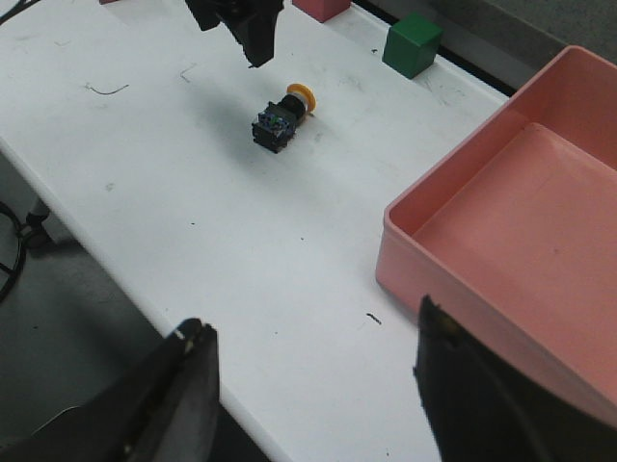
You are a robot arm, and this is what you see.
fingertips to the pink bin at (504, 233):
40.6 centimeters
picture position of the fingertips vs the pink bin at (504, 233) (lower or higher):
lower
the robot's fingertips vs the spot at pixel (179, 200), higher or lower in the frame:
lower
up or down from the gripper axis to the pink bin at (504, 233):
down
